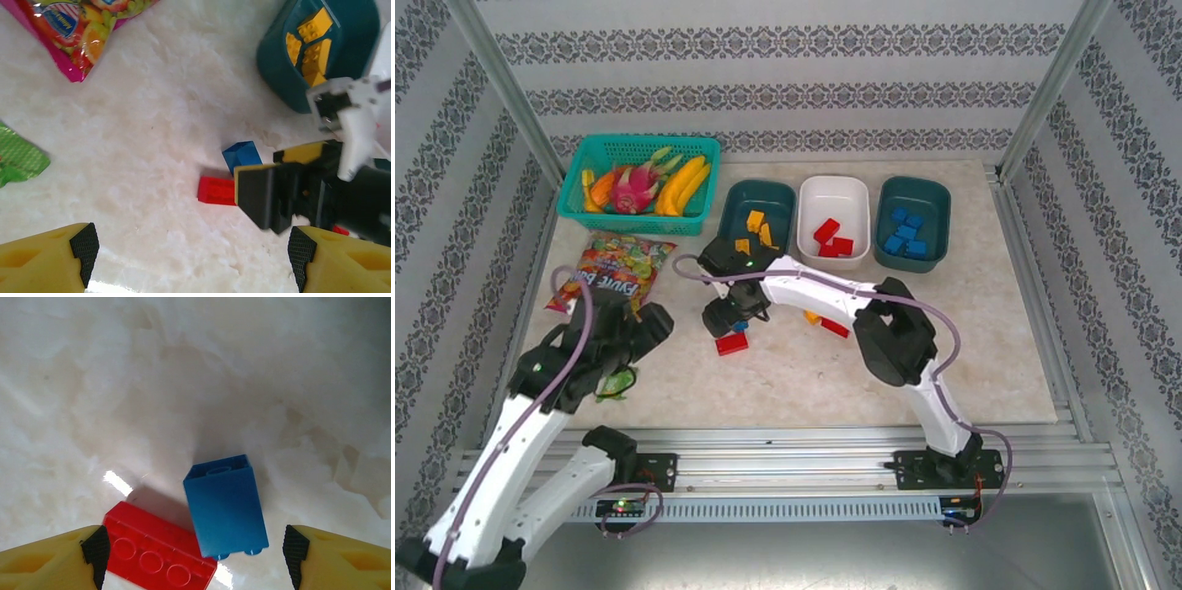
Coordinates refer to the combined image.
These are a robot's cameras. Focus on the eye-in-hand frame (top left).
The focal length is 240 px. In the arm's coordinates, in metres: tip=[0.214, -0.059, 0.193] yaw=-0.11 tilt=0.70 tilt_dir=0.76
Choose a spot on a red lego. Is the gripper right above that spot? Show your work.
Red lego: at (216, 190)
Going straight down, the gripper lands at: (111, 188)
Gap right in the image ≈ 0.120 m
Gap up in the image ≈ -0.004 m
Image right, in the arm's axes = (cos(yaw), sin(yaw)) = (cos(-0.11), sin(-0.11)) = (0.994, -0.110)
Image up, in the arm's axes = (-sin(yaw), cos(yaw)) = (0.110, 0.994)
Move = gap right * image right + gap up * image up = 0.120 * (0.994, -0.110) + (-0.004) * (0.110, 0.994) = (0.119, -0.017) m
Goal = tip + move = (0.214, -0.059) + (0.119, -0.017) = (0.333, -0.076) m
Distance to move = sqrt(0.119^2 + (-0.017)^2) = 0.120 m
Lined up (within 0.02 m)? 0.120 >= 0.02, so no
